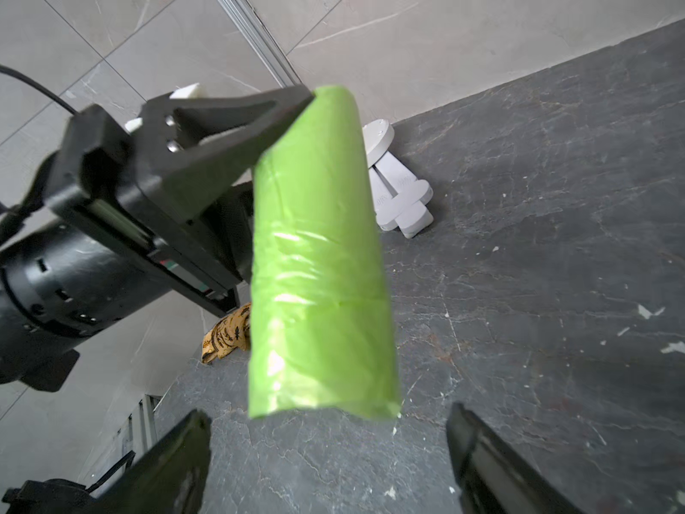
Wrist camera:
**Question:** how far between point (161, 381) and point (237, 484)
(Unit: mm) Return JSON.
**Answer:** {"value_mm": 405}

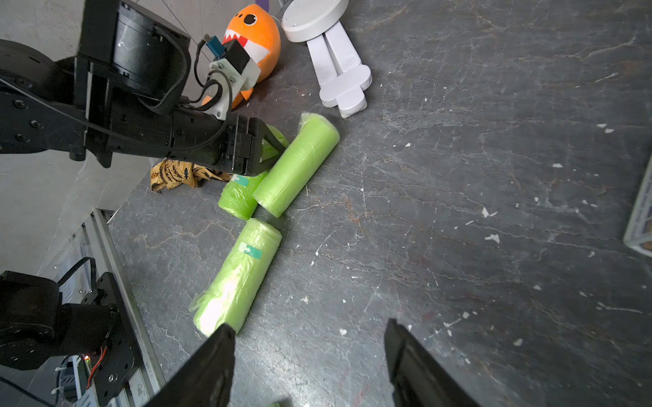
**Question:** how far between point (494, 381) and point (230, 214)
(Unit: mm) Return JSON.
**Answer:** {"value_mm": 352}

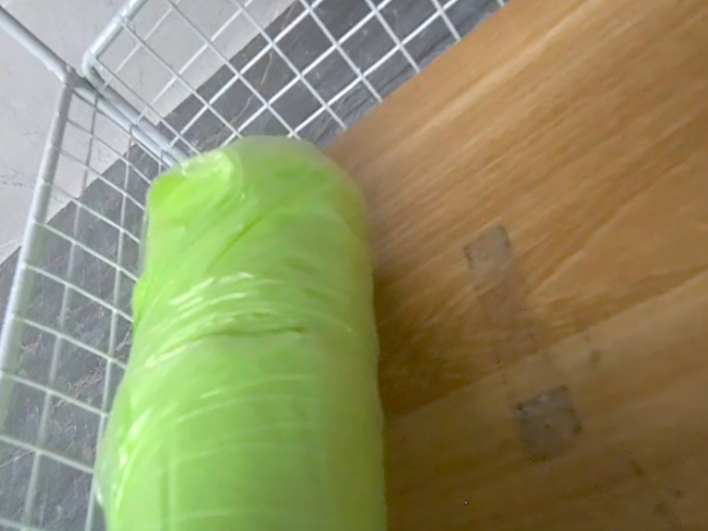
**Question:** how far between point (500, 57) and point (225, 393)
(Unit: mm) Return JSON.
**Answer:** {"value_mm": 120}

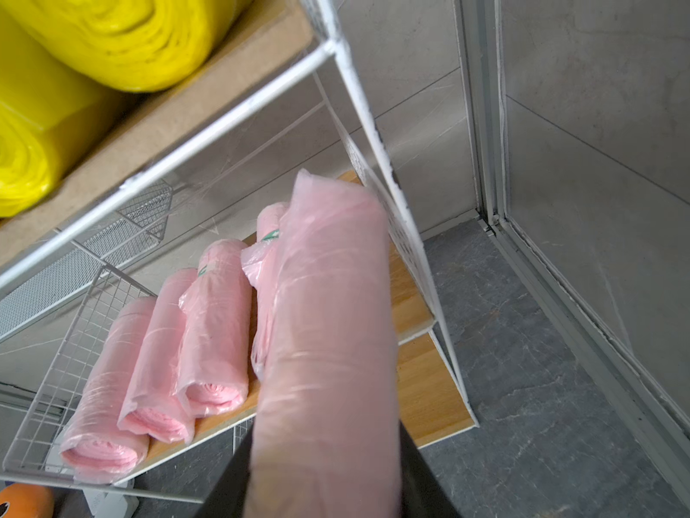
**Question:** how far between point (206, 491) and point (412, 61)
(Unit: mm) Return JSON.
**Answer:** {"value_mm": 658}

